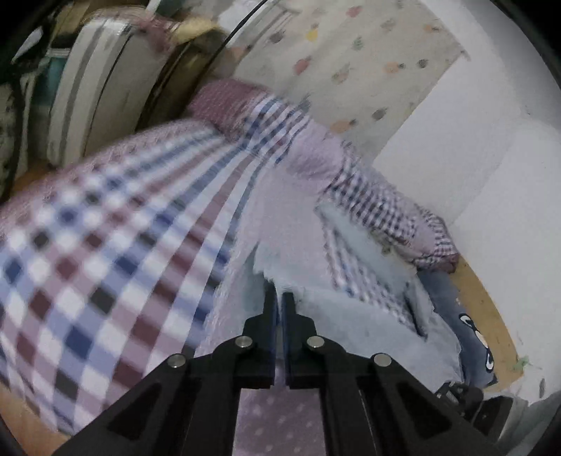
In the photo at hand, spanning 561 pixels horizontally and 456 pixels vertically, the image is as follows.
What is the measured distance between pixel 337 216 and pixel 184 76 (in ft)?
3.364

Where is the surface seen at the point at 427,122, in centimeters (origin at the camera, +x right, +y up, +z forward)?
(108.0, 86.4, 107.9)

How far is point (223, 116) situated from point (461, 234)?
204.1 cm

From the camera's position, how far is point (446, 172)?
1.264 m

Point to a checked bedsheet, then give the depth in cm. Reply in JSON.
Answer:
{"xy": [105, 228], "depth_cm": 19.1}

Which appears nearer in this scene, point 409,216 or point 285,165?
point 285,165

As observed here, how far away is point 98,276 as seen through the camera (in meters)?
0.154

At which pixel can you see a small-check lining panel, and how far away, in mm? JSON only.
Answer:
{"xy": [361, 277], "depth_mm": 598}

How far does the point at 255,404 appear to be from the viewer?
177 millimetres

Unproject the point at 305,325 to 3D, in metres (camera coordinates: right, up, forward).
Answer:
(0.013, -0.037, 0.089)

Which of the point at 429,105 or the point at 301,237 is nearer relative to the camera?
the point at 301,237

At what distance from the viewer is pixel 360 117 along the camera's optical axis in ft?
3.778

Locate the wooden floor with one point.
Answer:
[487, 309]

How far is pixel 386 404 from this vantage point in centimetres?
4.4

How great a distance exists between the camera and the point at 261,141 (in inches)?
29.92

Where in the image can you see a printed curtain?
(368, 53)

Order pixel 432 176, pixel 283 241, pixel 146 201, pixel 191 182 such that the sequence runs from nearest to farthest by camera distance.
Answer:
1. pixel 146 201
2. pixel 191 182
3. pixel 283 241
4. pixel 432 176

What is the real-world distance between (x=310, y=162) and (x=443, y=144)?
1.251 metres

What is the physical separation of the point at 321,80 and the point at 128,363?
4.836 feet

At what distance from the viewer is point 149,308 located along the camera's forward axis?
0.576 feet

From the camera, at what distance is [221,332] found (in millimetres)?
209

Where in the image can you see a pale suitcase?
(95, 81)
